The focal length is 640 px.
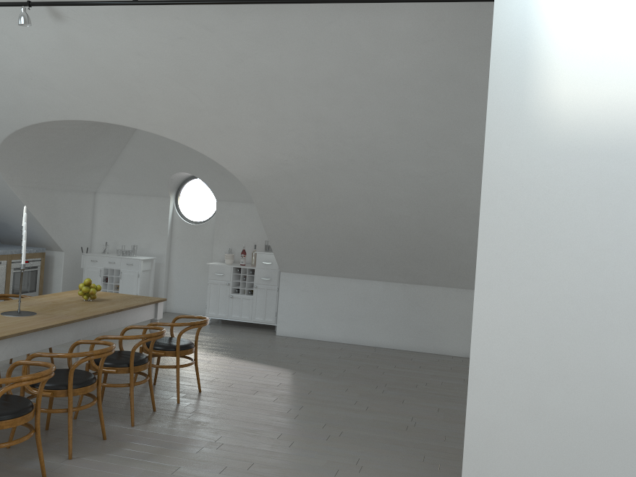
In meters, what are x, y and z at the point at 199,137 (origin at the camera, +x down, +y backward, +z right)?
(-1.13, -7.13, -1.32)

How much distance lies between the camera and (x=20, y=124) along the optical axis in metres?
7.62

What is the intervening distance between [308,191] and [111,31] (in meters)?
2.75

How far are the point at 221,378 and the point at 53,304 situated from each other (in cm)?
185

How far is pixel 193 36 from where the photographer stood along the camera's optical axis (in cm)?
594

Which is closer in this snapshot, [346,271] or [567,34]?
[567,34]

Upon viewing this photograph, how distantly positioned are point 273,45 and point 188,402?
3.33 meters

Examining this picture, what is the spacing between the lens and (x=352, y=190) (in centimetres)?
734

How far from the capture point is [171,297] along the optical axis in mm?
10596

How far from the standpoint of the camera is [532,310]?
11.6 ft

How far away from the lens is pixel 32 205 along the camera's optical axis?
30.5ft

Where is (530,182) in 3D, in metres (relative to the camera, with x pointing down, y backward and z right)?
(-0.31, -3.52, 1.17)

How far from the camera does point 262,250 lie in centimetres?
1005

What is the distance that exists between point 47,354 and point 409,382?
399 cm

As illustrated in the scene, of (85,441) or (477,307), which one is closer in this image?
(477,307)

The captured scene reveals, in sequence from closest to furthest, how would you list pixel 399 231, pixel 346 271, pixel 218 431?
pixel 218 431, pixel 399 231, pixel 346 271

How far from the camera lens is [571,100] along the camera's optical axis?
3.45m

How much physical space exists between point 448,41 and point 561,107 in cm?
217

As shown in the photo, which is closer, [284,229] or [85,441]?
[85,441]

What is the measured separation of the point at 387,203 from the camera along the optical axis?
7406 millimetres

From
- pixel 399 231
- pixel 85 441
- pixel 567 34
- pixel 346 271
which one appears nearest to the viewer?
pixel 567 34

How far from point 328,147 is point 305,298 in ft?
9.75

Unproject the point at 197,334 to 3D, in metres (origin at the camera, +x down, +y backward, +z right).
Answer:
(0.91, -6.16, -1.15)
